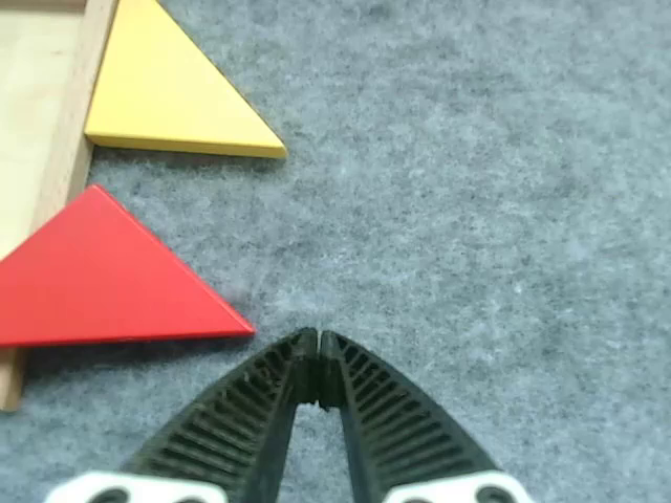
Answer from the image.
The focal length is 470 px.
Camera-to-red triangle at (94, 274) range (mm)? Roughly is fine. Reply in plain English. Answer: The camera is separated from the red triangle at (94, 274) by 137 millimeters.
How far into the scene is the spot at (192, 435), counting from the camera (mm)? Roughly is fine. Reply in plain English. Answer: Along the camera's viewing axis, the spot at (192, 435) is 85 millimeters out.
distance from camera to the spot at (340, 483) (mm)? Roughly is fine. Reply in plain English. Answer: The z-distance from the camera to the spot at (340, 483) is 135 millimeters.
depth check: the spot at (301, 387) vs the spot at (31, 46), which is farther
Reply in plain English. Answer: When the spot at (301, 387) and the spot at (31, 46) are compared by camera distance, the farther is the spot at (31, 46).
